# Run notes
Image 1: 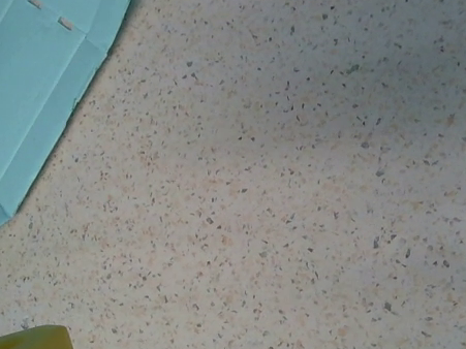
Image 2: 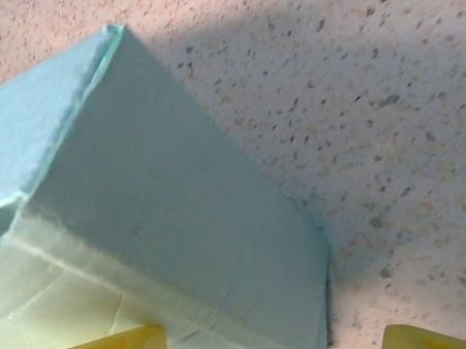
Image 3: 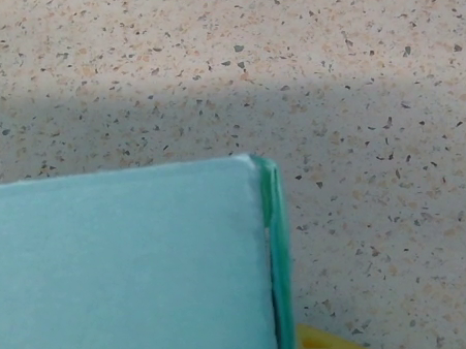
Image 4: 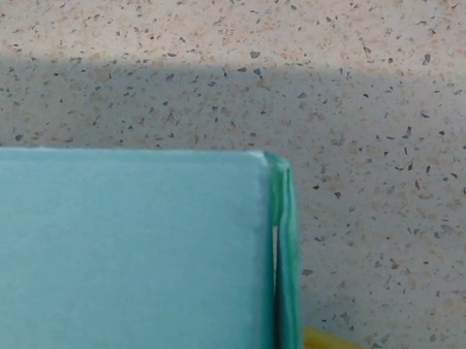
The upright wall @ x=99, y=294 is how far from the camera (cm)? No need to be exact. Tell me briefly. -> Estimated at 6 cm.
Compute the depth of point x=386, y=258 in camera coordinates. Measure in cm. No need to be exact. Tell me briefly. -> It's roughly 14 cm from the lens.
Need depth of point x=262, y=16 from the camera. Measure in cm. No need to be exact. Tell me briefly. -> That's 19 cm.
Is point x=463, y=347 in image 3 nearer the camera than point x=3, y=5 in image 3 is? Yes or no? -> yes
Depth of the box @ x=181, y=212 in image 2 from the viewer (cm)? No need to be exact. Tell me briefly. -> Close to 9 cm.
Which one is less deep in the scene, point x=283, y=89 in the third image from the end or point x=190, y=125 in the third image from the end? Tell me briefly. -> Point x=190, y=125 in the third image from the end is closer.
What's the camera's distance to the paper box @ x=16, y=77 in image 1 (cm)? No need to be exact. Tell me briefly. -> Roughly 35 cm from the viewpoint.
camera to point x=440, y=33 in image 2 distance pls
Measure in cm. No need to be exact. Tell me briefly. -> It's about 14 cm away.
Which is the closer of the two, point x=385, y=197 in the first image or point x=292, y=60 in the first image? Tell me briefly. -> Looks like point x=385, y=197 in the first image.
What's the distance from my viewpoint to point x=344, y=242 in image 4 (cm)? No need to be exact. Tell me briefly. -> Close to 14 cm.
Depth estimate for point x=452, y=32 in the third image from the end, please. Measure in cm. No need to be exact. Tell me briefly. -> It's 14 cm away.
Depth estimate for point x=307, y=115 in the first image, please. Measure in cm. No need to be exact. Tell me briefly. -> The depth is 23 cm.
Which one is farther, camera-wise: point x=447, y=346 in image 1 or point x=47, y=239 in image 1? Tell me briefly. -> The more distant is point x=47, y=239 in image 1.
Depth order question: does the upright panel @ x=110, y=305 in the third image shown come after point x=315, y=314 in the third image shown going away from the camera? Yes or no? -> no
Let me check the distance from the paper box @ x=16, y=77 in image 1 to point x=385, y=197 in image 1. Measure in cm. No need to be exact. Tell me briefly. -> I'd say 31 cm.
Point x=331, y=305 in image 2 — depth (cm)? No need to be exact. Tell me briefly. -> About 14 cm from the camera.
